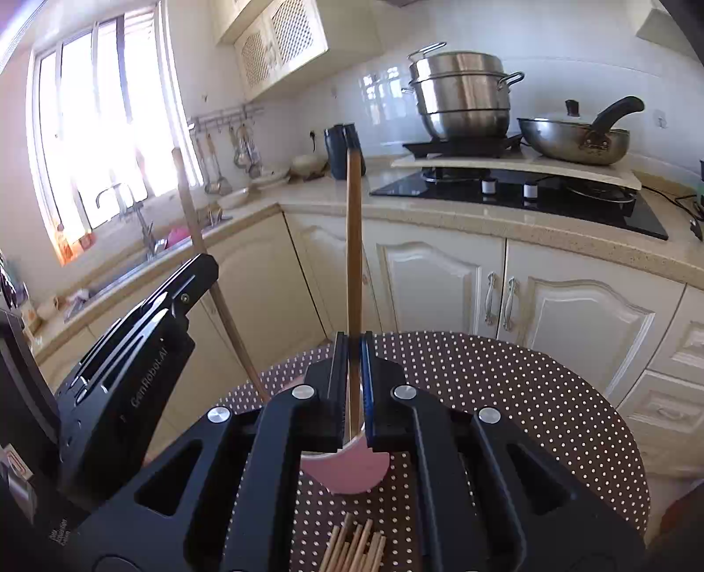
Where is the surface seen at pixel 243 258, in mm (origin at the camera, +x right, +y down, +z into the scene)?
(-400, -44, 925)

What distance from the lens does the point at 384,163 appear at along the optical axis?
116.5cm

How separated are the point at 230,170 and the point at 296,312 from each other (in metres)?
0.854

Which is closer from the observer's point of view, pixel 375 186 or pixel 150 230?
pixel 375 186

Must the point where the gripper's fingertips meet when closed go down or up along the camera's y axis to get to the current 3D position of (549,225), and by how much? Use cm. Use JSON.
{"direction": "up", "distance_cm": 11.5}

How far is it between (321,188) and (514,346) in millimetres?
880

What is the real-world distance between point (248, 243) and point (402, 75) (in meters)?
0.945

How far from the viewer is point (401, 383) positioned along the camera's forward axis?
0.081 meters

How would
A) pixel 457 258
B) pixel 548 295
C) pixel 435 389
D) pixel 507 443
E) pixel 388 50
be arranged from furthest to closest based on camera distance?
pixel 388 50
pixel 457 258
pixel 548 295
pixel 435 389
pixel 507 443

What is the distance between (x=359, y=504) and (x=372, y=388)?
8.32 inches

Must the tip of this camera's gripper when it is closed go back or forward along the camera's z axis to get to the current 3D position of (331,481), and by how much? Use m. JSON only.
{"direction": "forward", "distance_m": 0.046}

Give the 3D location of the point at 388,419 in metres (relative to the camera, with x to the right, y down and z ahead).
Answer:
(0.009, 0.041, 0.066)

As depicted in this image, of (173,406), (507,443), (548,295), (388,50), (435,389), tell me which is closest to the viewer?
(507,443)

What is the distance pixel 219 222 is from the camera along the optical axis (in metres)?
0.925

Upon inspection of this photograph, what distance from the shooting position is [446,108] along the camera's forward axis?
22.20 inches

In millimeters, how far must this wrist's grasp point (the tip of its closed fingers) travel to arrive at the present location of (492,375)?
237

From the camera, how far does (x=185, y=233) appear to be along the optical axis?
3.073 feet

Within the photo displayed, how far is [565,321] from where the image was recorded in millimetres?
417

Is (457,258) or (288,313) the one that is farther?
(288,313)

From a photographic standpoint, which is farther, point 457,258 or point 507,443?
point 457,258

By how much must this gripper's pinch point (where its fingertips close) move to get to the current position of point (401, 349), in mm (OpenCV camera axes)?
(62, 70, 223)

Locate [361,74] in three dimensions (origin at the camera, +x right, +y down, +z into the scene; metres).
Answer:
(0.034, -0.933, 1.048)

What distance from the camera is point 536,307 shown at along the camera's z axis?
462mm

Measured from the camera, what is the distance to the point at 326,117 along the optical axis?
4.414 ft

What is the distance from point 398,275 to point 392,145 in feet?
2.507

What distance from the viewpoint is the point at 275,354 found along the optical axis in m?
1.112

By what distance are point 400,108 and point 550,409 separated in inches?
47.46
